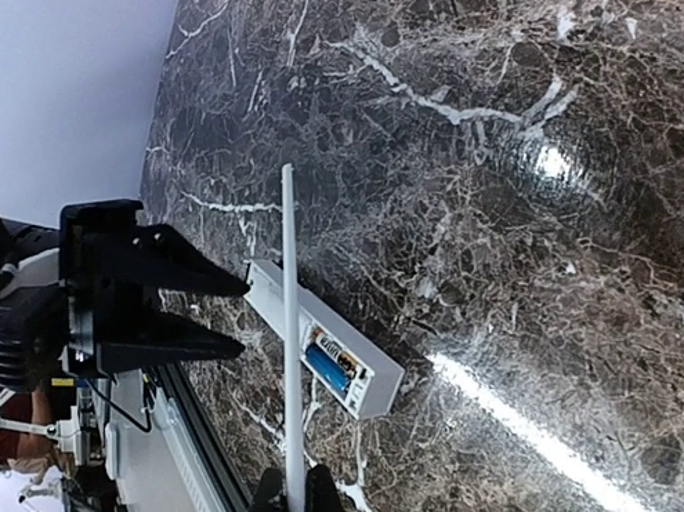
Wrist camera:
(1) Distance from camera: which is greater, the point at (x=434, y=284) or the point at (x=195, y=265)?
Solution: the point at (x=195, y=265)
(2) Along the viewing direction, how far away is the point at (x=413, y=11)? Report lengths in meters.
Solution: 0.239 m
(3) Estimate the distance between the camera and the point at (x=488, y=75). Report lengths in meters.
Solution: 0.200 m
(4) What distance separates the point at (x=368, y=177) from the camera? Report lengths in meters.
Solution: 0.268 m
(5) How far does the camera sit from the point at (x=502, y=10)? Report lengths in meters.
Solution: 0.192 m
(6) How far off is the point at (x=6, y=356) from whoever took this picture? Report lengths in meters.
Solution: 0.147 m
